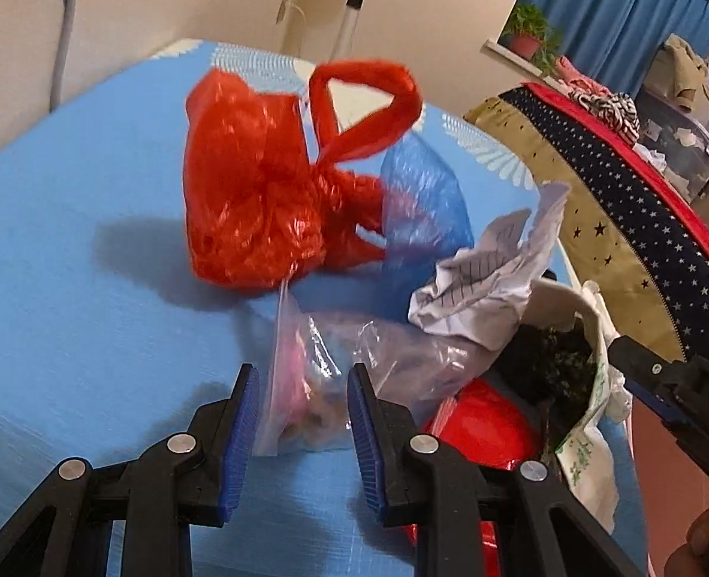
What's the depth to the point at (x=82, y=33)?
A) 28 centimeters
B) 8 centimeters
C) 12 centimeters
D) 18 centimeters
D
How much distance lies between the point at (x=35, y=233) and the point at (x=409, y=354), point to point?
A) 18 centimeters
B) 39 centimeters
A
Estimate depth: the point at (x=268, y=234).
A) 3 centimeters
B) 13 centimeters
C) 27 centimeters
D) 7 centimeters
B
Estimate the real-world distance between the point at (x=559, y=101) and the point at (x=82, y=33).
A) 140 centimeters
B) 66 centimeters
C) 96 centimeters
C
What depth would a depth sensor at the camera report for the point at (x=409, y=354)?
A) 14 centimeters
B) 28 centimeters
A
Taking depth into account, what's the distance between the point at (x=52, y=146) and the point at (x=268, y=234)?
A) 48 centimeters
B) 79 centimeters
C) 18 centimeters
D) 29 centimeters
C
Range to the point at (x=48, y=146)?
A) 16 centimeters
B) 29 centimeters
A
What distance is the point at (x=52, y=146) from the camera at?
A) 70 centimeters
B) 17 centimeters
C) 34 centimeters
B
